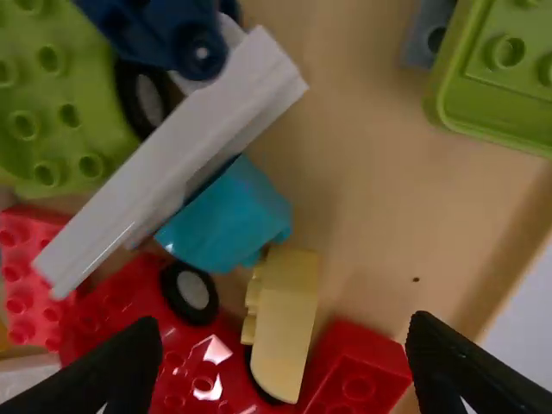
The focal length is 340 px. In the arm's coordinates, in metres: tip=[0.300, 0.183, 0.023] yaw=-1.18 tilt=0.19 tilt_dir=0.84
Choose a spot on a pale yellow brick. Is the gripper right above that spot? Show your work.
Pale yellow brick: pixel (289, 320)
Spot straight below the gripper: (288, 304)
Gap right in the picture: about 0.000 m
Gap up in the picture: about -0.005 m
Picture right, in the arm's axes = (cos(yaw), sin(yaw)) = (cos(-1.18), sin(-1.18)) = (0.381, -0.925)
Picture up, in the arm's axes = (-sin(yaw), cos(yaw)) = (0.925, 0.381)
Move = gap right * picture right + gap up * picture up = 0.000 * (0.381, -0.925) + (-0.005) * (0.925, 0.381) = (-0.005, -0.002) m
New position = tip + move = (0.300, 0.183) + (-0.005, -0.002) = (0.295, 0.181) m
Distance to move = sqrt((-0.005)^2 + (-0.002)^2) = 0.005 m
Lined up (within 0.02 m)? 0.005 < 0.02, so yes
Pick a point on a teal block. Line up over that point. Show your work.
Teal block: pixel (226, 216)
Spot straight below the gripper: (288, 304)
Gap right in the picture: about -0.020 m
Gap up in the picture: about 0.029 m
Picture right, in the arm's axes = (cos(yaw), sin(yaw)) = (cos(-1.18), sin(-1.18)) = (0.381, -0.925)
Picture up, in the arm's axes = (-sin(yaw), cos(yaw)) = (0.925, 0.381)
Move = gap right * picture right + gap up * picture up = -0.020 * (0.381, -0.925) + 0.029 * (0.925, 0.381) = (0.019, 0.030) m
New position = tip + move = (0.300, 0.183) + (0.019, 0.030) = (0.319, 0.213) m
Distance to move = sqrt(0.019^2 + 0.030^2) = 0.036 m
Lined up before moving (within 0.02 m)? 0.036 >= 0.02, so no
